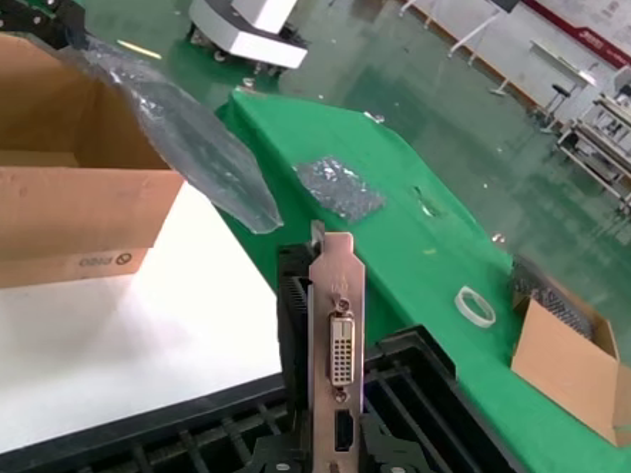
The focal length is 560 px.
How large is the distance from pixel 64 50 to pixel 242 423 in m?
0.31

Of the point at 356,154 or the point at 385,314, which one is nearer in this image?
the point at 385,314

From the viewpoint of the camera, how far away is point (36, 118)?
0.71m

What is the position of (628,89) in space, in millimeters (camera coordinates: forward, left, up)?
(6172, -3475, 1638)

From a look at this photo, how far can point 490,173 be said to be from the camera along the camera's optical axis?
461.6 cm

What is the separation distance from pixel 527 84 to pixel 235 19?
501.0 cm

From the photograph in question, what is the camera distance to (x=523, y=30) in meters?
6.93

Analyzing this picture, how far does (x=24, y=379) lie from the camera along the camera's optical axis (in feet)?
1.69

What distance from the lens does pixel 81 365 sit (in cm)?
55.8

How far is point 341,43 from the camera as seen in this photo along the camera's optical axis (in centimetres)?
508.4

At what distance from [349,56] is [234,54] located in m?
2.09

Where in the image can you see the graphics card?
(334, 392)

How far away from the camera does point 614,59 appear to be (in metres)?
6.45

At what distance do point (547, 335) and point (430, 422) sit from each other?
64.5 cm

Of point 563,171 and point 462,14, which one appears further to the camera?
point 462,14

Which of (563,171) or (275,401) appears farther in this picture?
(563,171)

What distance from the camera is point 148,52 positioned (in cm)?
291.9

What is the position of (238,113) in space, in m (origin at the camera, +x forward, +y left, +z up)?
(1.268, 0.176, 0.282)
